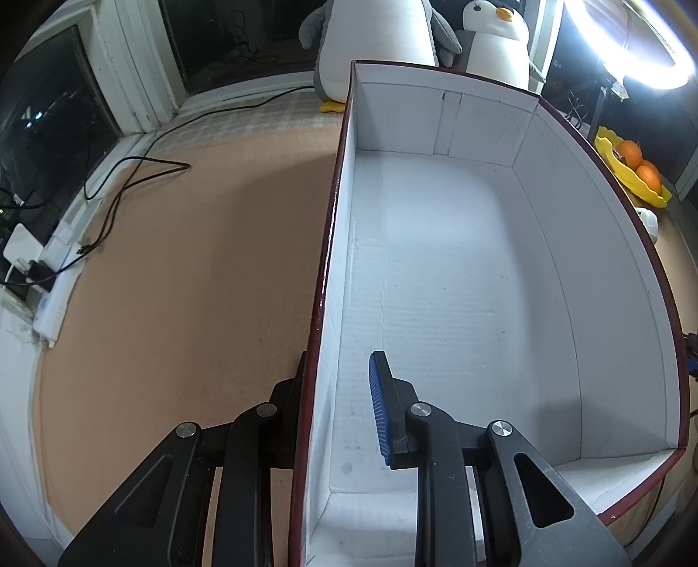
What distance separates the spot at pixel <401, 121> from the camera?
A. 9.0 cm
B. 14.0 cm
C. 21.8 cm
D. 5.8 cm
C
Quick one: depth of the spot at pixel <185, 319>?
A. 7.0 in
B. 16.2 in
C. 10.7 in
A
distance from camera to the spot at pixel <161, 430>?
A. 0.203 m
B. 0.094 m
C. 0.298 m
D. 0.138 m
D
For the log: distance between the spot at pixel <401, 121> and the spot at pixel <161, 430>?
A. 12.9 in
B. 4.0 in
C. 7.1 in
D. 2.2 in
A
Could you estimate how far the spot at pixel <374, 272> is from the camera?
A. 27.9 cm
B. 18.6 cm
B
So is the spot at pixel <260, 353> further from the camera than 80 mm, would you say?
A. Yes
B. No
A
